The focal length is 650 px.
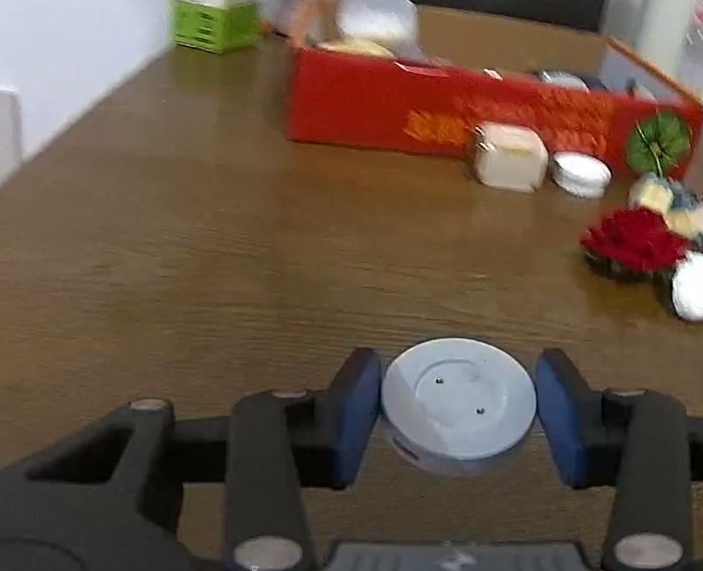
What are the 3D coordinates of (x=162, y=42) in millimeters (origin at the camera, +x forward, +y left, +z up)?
(842, 276, 329)

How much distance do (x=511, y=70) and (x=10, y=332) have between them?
1.824 ft

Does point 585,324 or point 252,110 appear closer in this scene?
point 585,324

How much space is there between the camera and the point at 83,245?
0.329 m

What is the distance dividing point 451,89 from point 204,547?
34.6 centimetres

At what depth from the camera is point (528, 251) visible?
36.9cm

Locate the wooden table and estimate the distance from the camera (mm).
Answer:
(164,248), 337 mm

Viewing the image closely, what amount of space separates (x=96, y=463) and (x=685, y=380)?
0.907 ft

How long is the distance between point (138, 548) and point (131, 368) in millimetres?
211

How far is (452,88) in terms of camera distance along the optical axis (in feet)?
1.426

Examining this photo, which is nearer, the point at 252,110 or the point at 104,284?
the point at 104,284

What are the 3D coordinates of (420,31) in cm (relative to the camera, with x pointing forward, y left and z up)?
(62.3, -6.6, 25.7)

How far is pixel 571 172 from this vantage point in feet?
1.432

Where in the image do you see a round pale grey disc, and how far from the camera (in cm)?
[455,396], 13.0 cm

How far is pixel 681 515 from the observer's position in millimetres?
61

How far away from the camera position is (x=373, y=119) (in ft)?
1.476

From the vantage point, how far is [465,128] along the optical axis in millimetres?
453

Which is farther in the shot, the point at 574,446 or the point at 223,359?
the point at 223,359

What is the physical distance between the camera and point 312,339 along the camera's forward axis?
290 millimetres
